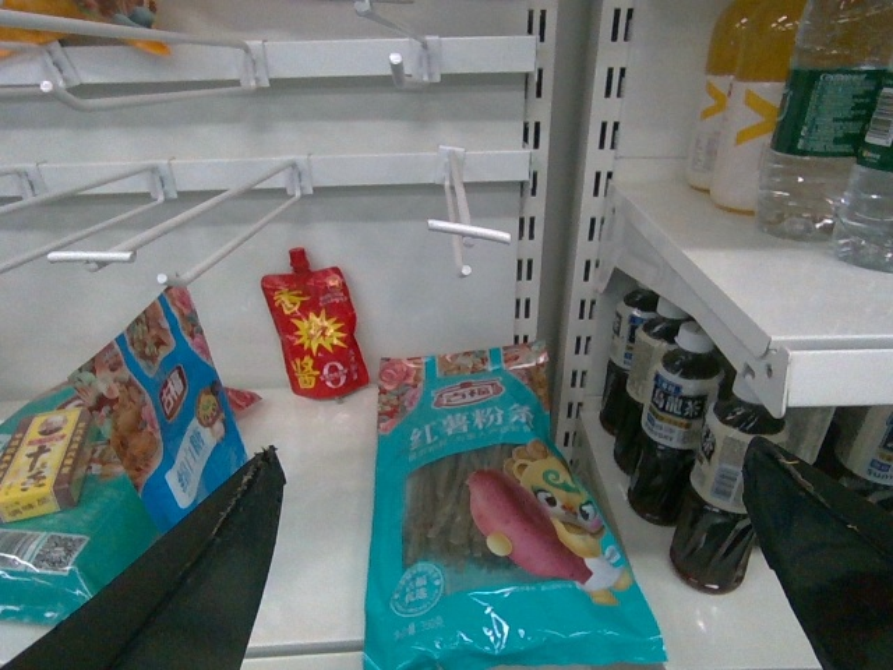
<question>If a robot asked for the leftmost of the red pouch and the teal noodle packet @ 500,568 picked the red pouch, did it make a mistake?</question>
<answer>no</answer>
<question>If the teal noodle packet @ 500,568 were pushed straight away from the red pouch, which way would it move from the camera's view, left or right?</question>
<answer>right</answer>
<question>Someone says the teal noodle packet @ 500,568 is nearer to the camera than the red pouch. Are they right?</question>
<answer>yes</answer>
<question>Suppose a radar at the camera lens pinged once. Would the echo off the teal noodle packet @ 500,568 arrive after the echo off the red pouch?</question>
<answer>no</answer>
